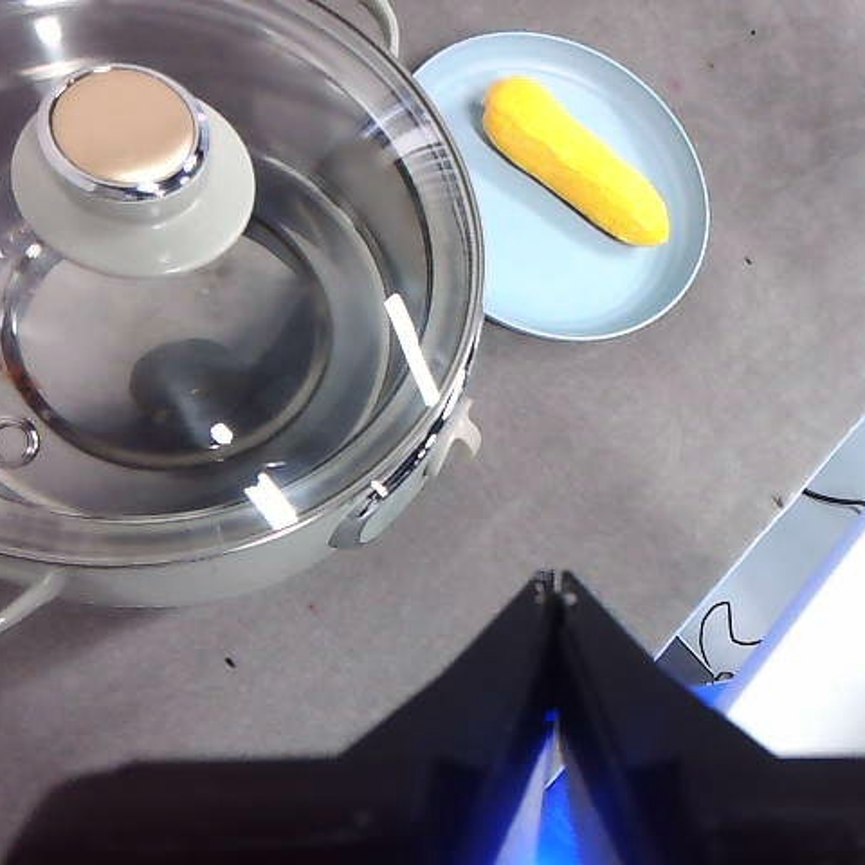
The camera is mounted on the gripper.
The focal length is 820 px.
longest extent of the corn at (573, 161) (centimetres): 13.4
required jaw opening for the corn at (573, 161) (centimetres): 4.2
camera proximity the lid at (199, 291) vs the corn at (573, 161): lid
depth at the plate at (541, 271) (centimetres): 48.3
